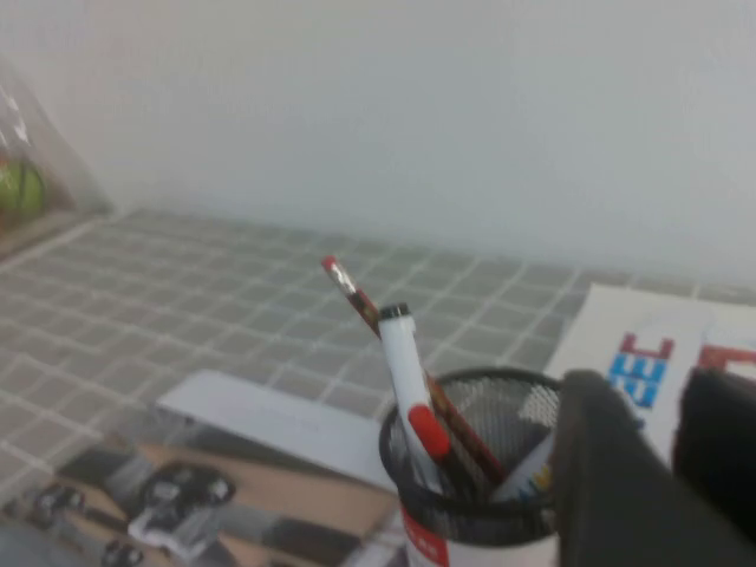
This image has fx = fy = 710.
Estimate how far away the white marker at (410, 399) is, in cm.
30.1
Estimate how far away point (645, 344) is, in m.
0.49
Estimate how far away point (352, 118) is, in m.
0.70
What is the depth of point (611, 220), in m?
0.60
